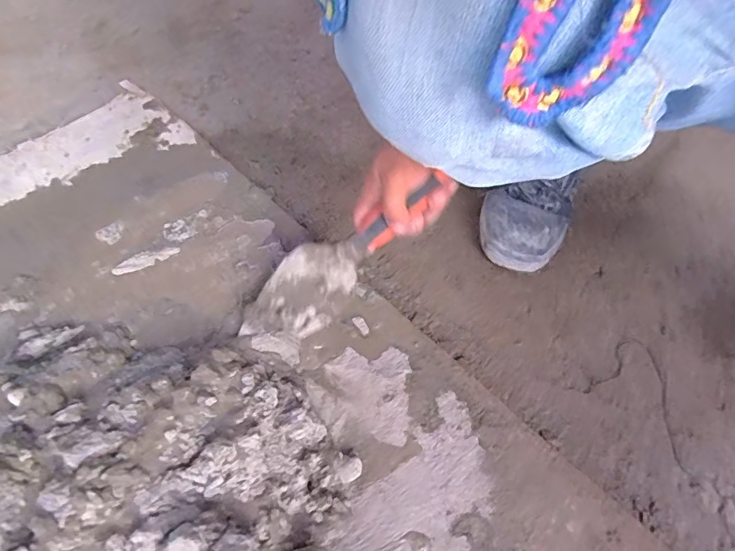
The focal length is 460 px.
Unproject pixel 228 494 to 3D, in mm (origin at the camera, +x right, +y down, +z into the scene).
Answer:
(-123, 193, 407)

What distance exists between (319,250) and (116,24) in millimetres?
717

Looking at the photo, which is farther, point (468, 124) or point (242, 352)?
point (242, 352)

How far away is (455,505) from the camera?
17.65 inches

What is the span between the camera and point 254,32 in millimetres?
880

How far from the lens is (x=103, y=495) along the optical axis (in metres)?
0.389

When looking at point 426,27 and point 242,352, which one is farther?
point 242,352

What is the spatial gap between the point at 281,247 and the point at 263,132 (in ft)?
0.764

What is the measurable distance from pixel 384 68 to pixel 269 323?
0.403 metres

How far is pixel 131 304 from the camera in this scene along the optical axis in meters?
0.567

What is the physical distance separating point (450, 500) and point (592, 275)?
32.6 centimetres

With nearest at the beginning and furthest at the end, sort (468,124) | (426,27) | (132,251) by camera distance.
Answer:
(426,27), (468,124), (132,251)

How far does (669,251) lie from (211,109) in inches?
28.12

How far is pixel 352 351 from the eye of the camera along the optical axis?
0.527 metres

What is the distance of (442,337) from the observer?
21.59 inches

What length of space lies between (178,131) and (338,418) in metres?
0.516

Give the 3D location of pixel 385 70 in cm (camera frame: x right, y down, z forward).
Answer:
(0.6, -7.2, 16.3)

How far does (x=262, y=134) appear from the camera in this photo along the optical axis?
2.391ft

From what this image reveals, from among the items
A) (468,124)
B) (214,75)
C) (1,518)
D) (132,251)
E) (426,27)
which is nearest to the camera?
(426,27)

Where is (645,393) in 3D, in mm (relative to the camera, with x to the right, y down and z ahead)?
(304, 129, 503)

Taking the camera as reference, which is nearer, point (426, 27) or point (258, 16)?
point (426, 27)

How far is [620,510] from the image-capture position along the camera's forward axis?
1.452 ft

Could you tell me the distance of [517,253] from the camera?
21.54 inches
